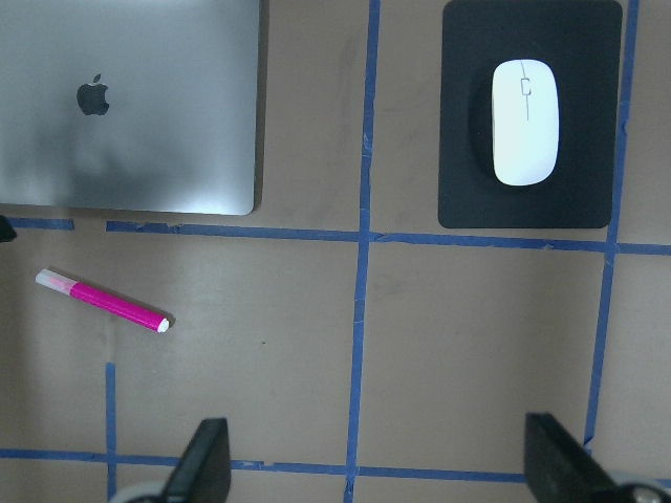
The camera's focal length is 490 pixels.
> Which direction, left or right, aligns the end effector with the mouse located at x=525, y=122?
Right.
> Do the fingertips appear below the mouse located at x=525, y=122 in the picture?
Yes.
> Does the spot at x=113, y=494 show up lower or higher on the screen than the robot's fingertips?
Lower.
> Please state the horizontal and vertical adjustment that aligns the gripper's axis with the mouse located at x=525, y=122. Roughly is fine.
Right 6 inches; up 6 inches.
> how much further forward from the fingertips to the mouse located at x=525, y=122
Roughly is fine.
About 11 inches.
